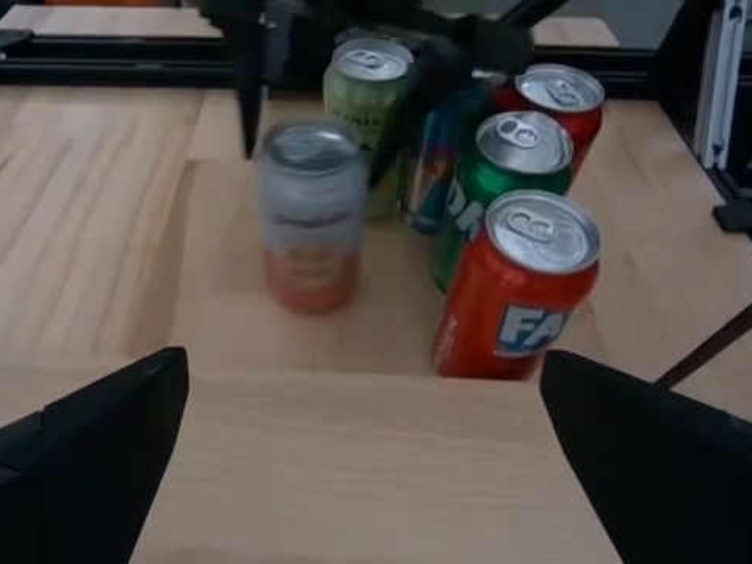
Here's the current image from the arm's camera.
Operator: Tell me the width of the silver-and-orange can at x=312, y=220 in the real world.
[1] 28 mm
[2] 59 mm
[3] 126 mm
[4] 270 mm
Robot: 2
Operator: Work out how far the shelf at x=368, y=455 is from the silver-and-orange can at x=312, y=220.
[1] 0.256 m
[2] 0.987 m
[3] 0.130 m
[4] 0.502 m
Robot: 3
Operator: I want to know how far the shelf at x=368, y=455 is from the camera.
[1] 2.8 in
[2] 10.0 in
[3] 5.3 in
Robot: 2
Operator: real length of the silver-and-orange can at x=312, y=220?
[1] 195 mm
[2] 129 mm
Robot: 2
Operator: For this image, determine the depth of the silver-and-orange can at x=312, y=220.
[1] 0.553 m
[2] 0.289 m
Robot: 2
